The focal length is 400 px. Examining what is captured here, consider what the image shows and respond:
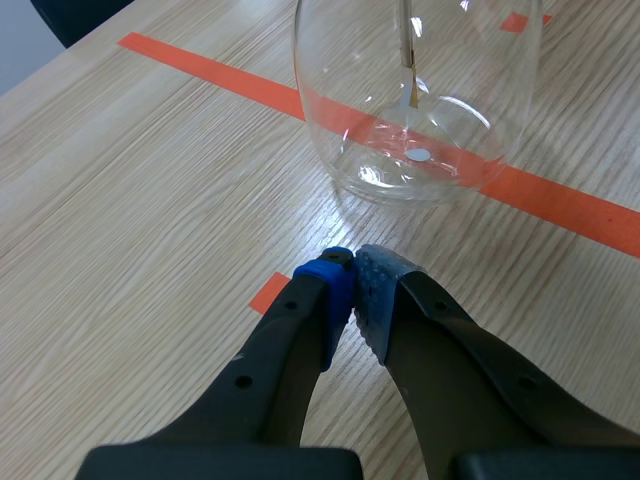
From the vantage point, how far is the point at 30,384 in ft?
0.595

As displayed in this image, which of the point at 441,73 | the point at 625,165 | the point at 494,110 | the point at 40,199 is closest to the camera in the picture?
the point at 625,165

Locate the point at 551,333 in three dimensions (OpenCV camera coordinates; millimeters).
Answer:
(79, 30, 135)

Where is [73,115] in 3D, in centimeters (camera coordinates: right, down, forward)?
(-19.8, -10.6, 30.9)

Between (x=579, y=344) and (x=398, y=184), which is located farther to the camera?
(x=398, y=184)

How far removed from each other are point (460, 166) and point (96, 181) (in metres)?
0.222

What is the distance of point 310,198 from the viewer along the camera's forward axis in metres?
0.197

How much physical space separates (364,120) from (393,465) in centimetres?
16.7

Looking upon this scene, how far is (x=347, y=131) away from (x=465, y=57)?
0.268 feet

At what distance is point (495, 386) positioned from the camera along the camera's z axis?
0.066m

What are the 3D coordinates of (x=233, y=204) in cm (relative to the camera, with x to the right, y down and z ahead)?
(-4.8, -2.3, 20.9)

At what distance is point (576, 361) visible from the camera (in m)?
0.128

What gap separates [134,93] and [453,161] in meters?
0.251

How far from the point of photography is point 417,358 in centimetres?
9.3

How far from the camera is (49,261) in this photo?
0.224 metres

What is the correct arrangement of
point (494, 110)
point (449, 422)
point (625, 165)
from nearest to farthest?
point (449, 422), point (625, 165), point (494, 110)

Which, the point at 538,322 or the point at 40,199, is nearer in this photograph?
the point at 538,322

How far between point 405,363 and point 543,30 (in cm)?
21.8

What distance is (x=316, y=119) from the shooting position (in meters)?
0.227

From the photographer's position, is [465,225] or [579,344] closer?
[579,344]

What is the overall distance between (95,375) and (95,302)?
40 mm

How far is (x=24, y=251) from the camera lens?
23.5cm

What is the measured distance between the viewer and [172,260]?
0.199 m
